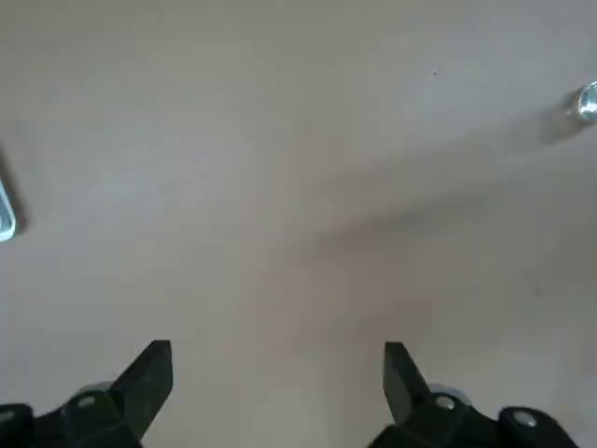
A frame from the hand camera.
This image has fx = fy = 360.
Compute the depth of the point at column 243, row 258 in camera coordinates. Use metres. about 0.566 m
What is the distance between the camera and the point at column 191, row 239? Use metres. about 0.555 m
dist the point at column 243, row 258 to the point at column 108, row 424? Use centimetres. about 48.8 cm
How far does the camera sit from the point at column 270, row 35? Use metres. about 0.519 m
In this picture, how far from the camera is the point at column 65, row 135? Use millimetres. about 520 mm
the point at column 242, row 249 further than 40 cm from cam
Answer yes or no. yes
